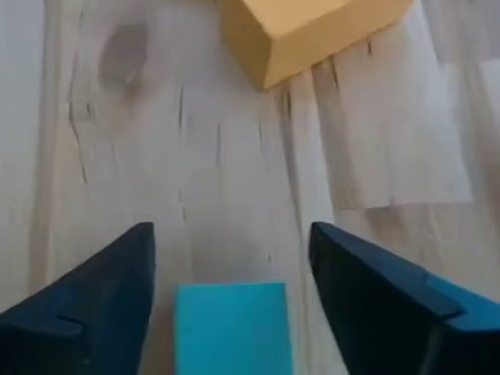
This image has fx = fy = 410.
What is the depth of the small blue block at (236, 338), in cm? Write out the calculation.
True size ≈ 2.6 cm
Edges: (174, 338), (290, 338)
Apparent size = 290 - 174 = 116 px
Depth = focal length · true size / apparent size = 410 · 2.6 / 116 = 9.2 cm
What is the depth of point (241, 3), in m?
0.12
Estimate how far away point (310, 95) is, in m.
0.14
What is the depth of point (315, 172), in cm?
13.0
